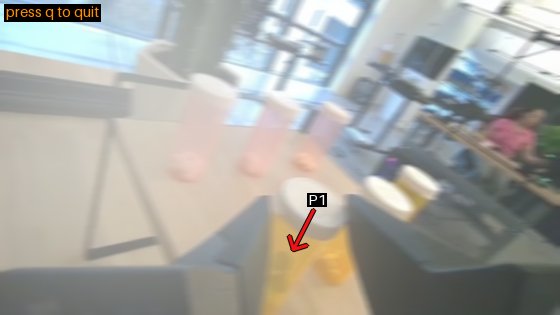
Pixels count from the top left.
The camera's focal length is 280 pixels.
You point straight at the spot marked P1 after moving 0.8 centimetres left and 1.2 centimetres down.
